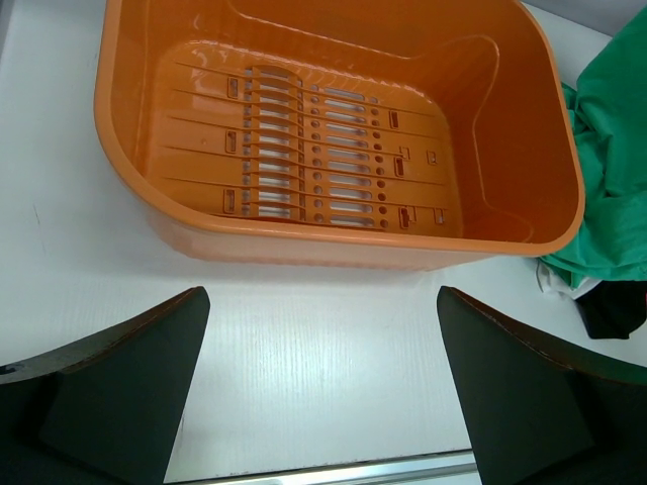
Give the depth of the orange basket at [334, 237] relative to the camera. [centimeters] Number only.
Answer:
25.1
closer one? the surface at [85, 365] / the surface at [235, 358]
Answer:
surface at [85, 365]
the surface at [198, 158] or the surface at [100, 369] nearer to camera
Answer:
surface at [100, 369]
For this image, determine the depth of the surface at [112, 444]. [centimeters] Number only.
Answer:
8.4
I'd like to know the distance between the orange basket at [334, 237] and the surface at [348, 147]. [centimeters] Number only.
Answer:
23.1
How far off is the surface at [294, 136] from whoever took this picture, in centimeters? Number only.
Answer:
42.7
